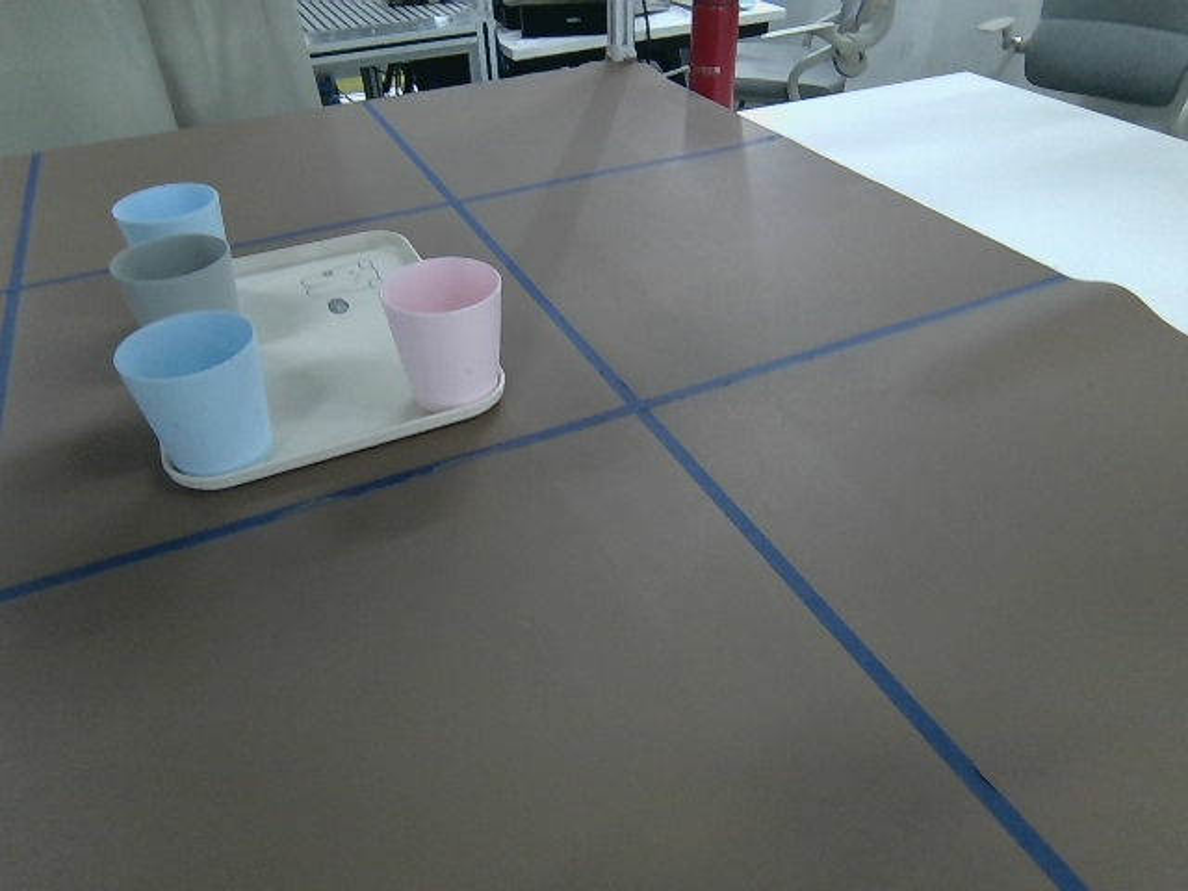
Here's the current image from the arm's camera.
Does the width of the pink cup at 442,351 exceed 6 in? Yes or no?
No

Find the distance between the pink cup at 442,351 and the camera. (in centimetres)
53.4 cm

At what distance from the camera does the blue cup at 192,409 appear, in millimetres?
475 mm

